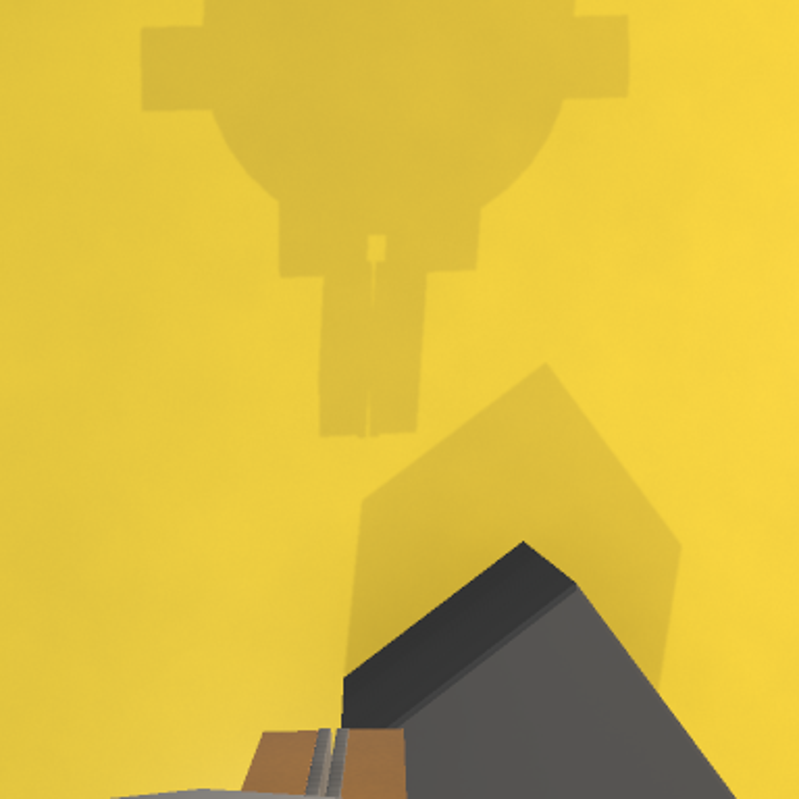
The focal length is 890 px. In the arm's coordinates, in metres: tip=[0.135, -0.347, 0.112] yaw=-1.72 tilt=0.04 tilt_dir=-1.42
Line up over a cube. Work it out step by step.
Cube: pixel (525, 698)
Going straight down, the gripper lands at: (342, 649)
Gap right in the picture ≈ 0.035 m
Gap up in the picture ≈ 0.005 m (as if seen from straight overhead; perspective puts the point's pixel below the landing spot)
Picture right, in the arm's axes = (cos(yaw), sin(yaw)) = (cos(-1.72), sin(-1.72)) = (-0.149, -0.989)
Picture up, in the arm's axes = (-sin(yaw), cos(yaw)) = (0.989, -0.149)
Move = gap right × picture right + gap up × picture up = 0.035 × (-0.149, -0.989) + 0.005 × (0.989, -0.149) = (0.000, -0.035) m
Goal = tip + move = (0.135, -0.347) + (0.000, -0.035) = (0.135, -0.382) m
Distance to move = √(0.000² + (-0.035)²) = 0.035 m
Already lined up (within 0.02 m)? 0.035 ≥ 0.02, so no
